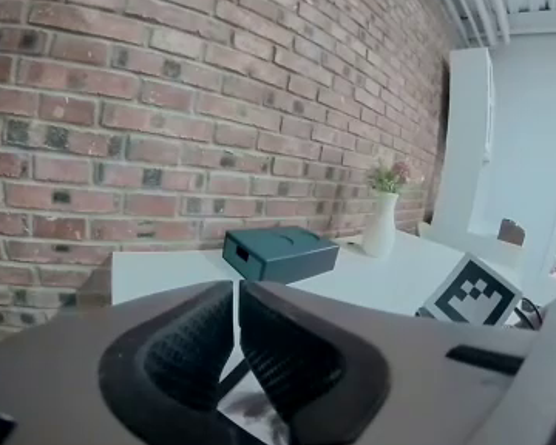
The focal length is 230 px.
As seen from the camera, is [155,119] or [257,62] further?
[257,62]

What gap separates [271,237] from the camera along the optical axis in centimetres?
57.5

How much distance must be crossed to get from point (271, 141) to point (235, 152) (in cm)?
11.4

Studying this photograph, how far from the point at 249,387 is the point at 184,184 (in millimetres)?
407

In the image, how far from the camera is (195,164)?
494mm

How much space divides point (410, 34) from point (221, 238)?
4.579 feet

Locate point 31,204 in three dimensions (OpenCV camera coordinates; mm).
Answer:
(-468, -7, 306)

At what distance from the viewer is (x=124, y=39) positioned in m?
0.301

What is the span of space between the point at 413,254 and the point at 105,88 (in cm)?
108.4

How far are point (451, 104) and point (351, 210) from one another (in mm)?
1258

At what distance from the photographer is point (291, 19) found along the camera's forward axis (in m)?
0.512

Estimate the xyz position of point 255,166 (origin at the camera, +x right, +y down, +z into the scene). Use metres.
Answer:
(-0.057, -0.147, 0.600)

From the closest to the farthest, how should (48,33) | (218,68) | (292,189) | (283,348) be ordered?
(283,348)
(48,33)
(218,68)
(292,189)

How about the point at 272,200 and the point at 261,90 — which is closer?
the point at 261,90

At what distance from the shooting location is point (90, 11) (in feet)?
0.775

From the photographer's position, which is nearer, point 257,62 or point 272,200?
point 257,62

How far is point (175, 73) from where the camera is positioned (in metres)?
0.391

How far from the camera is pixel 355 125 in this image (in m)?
0.824

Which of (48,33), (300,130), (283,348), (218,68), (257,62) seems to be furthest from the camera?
(300,130)

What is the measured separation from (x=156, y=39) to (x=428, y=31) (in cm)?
169.7

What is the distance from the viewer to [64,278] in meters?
0.391

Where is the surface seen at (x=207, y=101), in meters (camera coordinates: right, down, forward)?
(-0.154, -0.270, 0.458)

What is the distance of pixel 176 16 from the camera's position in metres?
0.341
